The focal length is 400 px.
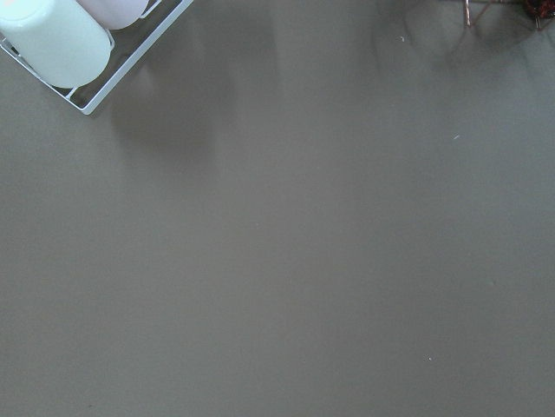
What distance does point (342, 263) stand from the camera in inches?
17.17

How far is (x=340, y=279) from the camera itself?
43.3 cm

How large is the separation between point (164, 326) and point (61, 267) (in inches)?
5.00

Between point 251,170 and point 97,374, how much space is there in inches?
10.45

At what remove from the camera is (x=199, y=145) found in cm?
45.2

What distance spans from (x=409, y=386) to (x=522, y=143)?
0.30 m

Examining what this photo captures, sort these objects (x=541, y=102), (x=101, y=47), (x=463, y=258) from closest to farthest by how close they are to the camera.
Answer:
1. (x=101, y=47)
2. (x=463, y=258)
3. (x=541, y=102)

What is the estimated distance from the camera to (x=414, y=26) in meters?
0.48

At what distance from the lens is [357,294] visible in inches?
16.98

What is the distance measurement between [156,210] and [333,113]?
0.742 feet

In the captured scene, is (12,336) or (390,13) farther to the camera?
(390,13)

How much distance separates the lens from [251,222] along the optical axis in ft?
1.44

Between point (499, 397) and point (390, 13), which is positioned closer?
point (499, 397)

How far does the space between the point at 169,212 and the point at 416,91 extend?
31.4 cm

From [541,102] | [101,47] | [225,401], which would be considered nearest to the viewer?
[101,47]

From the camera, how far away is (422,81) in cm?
47.1

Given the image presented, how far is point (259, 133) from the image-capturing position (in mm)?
456

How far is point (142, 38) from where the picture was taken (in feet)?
1.52

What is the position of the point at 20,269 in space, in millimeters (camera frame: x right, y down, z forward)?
(-273, 62, 426)

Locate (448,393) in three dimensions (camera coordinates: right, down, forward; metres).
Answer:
(0.178, 0.189, 0.418)

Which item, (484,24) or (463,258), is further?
(484,24)

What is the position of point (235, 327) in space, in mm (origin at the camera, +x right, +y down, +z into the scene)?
(-44, 122, 423)

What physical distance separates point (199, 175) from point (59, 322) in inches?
8.32
